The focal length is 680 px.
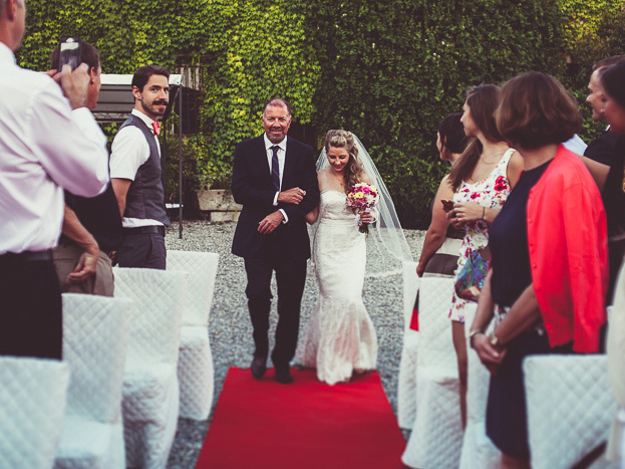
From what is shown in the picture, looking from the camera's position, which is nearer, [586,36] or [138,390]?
[138,390]

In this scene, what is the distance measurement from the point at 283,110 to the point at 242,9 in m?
11.6

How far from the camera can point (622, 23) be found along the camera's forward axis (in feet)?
51.0

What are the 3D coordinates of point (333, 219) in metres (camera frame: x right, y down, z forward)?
(0.16, -0.12, 5.24)

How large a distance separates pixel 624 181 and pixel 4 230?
2.39 m

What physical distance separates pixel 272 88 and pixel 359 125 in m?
2.31

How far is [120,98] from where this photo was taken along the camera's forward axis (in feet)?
40.1

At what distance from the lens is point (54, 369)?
5.99 ft

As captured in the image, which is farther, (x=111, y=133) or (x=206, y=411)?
(x=111, y=133)

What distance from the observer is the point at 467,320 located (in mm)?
2782

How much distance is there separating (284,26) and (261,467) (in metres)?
13.6

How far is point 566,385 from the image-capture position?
1870mm

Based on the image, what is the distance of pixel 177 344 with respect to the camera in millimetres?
3490

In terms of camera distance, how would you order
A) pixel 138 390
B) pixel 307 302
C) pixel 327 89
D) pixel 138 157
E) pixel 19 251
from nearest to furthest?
pixel 19 251, pixel 138 390, pixel 138 157, pixel 307 302, pixel 327 89

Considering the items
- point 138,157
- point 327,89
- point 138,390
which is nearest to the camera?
point 138,390

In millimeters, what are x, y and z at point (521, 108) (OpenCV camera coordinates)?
(706, -424, 2324)

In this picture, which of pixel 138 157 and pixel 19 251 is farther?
pixel 138 157

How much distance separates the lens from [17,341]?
6.99 ft

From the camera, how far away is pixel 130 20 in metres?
15.9

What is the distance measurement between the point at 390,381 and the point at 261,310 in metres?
1.09

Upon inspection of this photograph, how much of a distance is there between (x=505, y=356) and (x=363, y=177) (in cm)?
313

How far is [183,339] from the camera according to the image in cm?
400

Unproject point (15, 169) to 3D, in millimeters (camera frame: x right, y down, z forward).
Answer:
(-930, -204, 2117)
